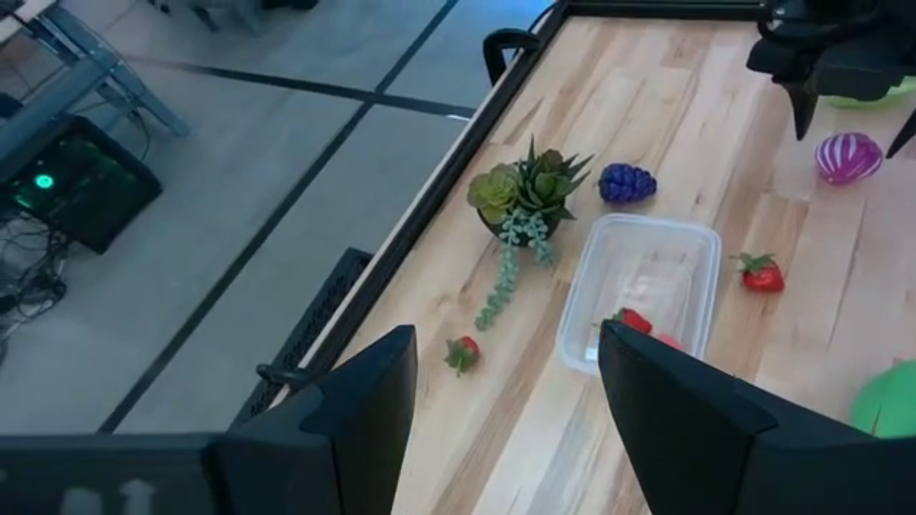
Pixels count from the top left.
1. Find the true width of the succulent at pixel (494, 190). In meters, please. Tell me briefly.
The succulent at pixel (494, 190) has a width of 0.060 meters.
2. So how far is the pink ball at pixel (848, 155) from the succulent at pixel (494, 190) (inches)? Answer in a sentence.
The estimated distance from the succulent at pixel (494, 190) to the pink ball at pixel (848, 155) is 13.8 inches.
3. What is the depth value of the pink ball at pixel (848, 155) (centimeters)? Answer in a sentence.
The distance from the camera to the pink ball at pixel (848, 155) is 45.0 centimeters.
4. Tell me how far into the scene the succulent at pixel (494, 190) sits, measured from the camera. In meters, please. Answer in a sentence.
The succulent at pixel (494, 190) has a depth from the camera of 0.512 meters.
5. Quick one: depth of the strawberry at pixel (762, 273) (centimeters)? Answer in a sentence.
The distance between the lens and the strawberry at pixel (762, 273) is 43.2 centimeters.
